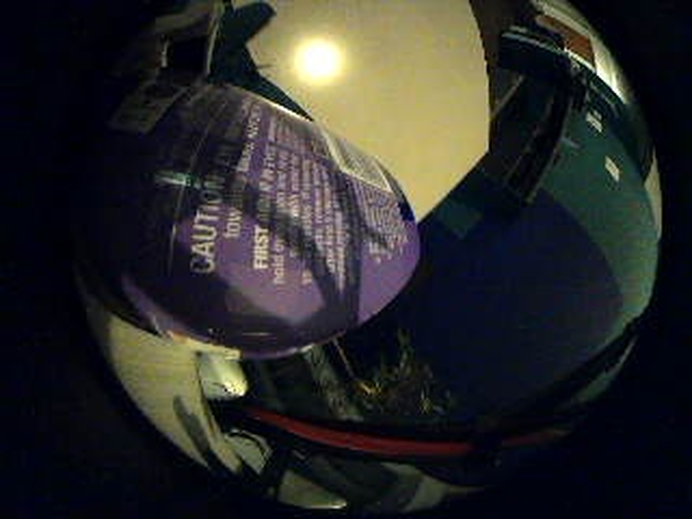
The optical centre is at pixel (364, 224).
point (440, 167) or point (420, 135) in front ... point (420, 135)
point (435, 342) distance from viewpoint ... 1.16 metres
range point (420, 135) to point (424, 340) ... 1.64 metres
which farther point (414, 132) vs point (424, 340) ... point (424, 340)
point (496, 120) range from camera ... 1.03 metres
